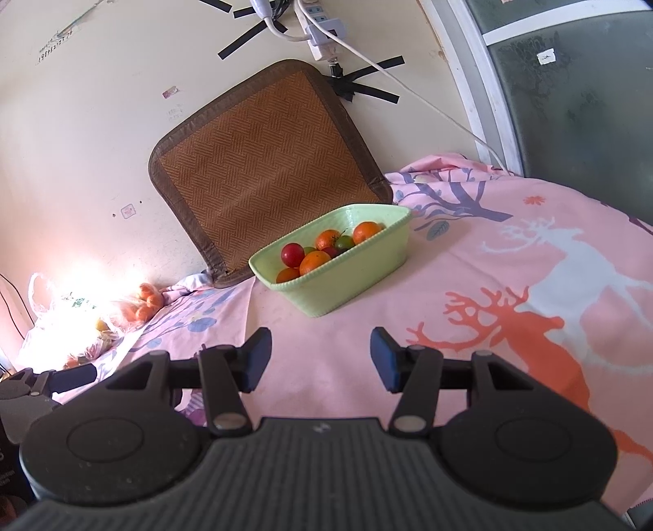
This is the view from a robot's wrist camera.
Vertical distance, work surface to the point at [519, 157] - 0.0 cm.
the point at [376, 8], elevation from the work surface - 37.3 cm.
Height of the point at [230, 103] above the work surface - 28.0 cm.
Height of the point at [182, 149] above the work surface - 24.6 cm.
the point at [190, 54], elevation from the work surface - 42.2 cm.
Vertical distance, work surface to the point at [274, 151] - 16.0 cm.
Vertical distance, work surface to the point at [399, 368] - 8.8 cm.
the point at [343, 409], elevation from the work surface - 0.0 cm.
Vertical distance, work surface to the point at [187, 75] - 38.2 cm.
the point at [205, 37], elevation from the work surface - 44.4 cm.
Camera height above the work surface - 16.2 cm.
